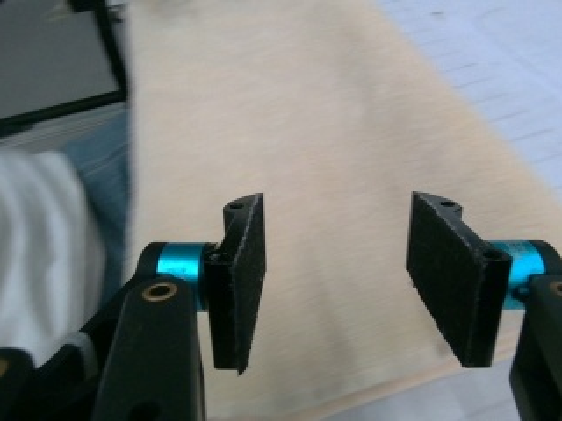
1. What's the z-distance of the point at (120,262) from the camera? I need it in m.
0.307 meters.
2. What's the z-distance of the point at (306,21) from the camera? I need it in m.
0.333 meters.
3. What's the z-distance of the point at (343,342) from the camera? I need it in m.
0.156 meters.
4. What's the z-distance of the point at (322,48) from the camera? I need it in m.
0.302 meters.
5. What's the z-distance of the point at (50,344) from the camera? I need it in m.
0.232 meters.
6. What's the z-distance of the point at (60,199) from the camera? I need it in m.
0.301 meters.
